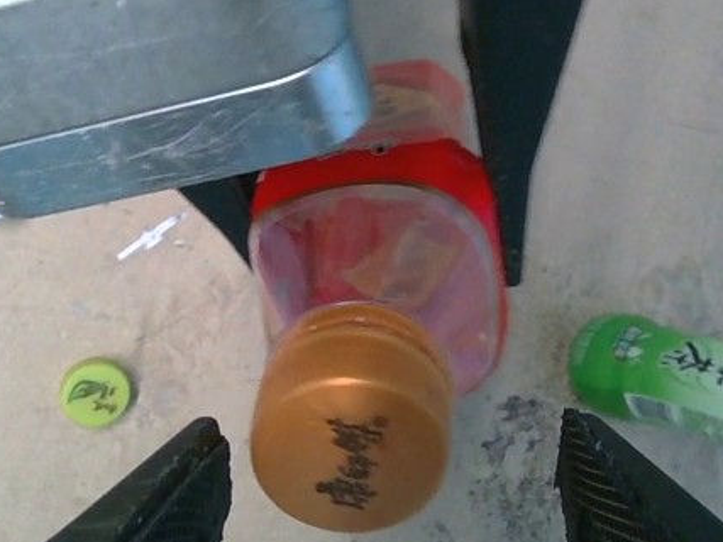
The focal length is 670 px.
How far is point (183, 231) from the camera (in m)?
0.322
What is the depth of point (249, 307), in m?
0.338
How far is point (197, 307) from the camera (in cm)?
32.6
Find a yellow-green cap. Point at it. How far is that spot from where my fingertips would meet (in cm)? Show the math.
Where the fingertips would meet: at (394, 451), depth ≈ 9.6 cm
Yellow-green cap: at (97, 388), depth ≈ 29.8 cm
Forward = object depth − fingertip depth = 29.8 − 9.6 = 20.2 cm
Right of the fingertips ≈ -13.1 cm
Down from the fingertips ≈ 4.1 cm
Straight-line distance = √(forward² + right² + down²) = √(20.2² + (-13.1)² + 4.1²) = 24.4 cm
